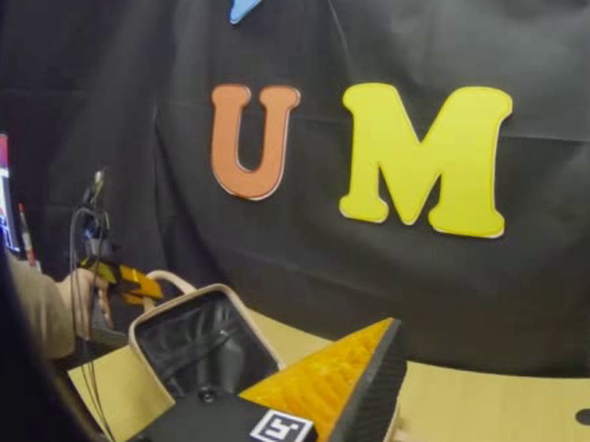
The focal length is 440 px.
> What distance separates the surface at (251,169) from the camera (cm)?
approx. 98.7 cm
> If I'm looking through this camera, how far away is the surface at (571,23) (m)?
approx. 0.623 m
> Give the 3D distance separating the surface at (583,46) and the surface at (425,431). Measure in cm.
approx. 87.8 cm
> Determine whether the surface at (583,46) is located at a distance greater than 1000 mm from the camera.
no
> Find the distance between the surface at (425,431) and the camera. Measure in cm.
approx. 70.4 cm
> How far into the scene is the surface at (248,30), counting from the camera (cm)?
approx. 96.0 cm
